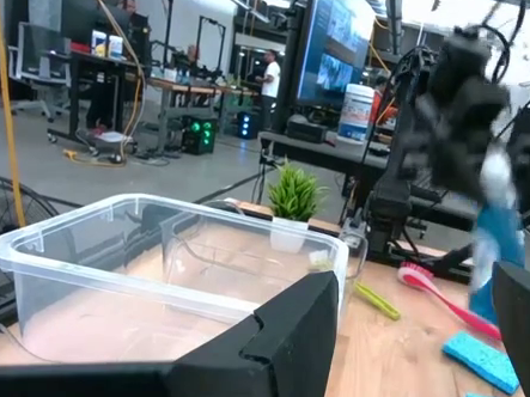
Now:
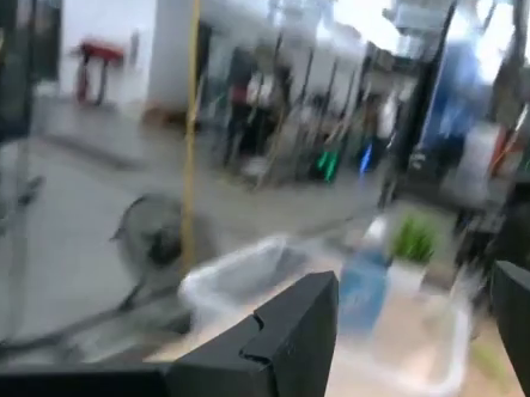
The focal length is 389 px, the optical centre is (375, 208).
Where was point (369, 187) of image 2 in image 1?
[251, 154]
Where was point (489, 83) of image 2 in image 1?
[366, 38]
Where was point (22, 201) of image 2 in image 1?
out of view
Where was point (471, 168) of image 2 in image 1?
[352, 128]
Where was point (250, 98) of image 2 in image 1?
[96, 52]
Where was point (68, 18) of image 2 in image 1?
out of view
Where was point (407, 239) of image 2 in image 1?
[287, 192]
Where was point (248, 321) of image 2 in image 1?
on the gripper
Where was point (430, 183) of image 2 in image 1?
[311, 140]
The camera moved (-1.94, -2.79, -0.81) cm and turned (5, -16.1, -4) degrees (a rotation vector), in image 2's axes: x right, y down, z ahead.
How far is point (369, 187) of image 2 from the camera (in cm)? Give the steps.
Match in image 1: (251, 154)
Lens distortion: small
With the camera's turn undone = (251, 154) rotated by (-5, 16.1, 4) degrees = (367, 186)
Parallax in x = 367 - 369 = -2 px, too small to triangulate
Depth ≈ 562.3 cm
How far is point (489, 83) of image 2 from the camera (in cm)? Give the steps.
Match in image 1: (366, 38)
Lens distortion: small
With the camera's turn undone = (366, 38) rotated by (-5, 16.1, 4) degrees = (487, 75)
Parallax in y = 75 - 83 = -8 px, too small to triangulate
Depth ≈ 159.5 cm
